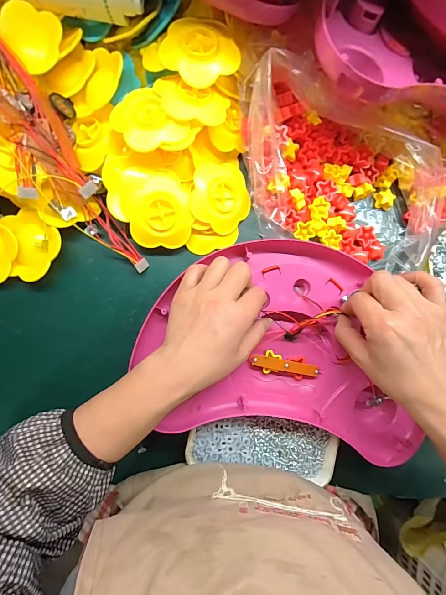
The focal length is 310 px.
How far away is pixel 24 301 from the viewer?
35.4 cm

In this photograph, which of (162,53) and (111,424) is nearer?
(111,424)

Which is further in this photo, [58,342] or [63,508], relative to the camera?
[58,342]

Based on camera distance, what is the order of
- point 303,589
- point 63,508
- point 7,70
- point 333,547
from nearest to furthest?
point 303,589, point 333,547, point 63,508, point 7,70

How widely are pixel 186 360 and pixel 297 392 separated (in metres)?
0.153

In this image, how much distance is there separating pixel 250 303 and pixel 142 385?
0.126 metres

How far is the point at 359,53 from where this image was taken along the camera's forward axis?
30.3cm

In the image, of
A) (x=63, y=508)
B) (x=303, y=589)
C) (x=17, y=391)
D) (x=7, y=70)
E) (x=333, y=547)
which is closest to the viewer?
(x=303, y=589)

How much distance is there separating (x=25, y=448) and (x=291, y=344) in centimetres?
27.8

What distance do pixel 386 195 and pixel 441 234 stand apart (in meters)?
0.082

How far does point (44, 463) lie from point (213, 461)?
0.175 m

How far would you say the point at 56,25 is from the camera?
0.315 metres

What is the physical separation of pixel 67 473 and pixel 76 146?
0.327m

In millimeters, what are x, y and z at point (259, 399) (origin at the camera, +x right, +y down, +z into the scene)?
(41, 115, 348)

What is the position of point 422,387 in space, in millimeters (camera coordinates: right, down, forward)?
(175, 79, 270)

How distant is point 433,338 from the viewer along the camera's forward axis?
10.82 inches

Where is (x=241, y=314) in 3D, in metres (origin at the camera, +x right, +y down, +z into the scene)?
(0.017, 0.016, 0.286)

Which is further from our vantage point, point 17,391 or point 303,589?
point 17,391

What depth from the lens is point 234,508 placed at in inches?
9.16

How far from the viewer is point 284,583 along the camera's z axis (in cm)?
17.8

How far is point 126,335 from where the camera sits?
0.365m

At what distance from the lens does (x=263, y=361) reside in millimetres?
355

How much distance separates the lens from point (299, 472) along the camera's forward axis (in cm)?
37.1
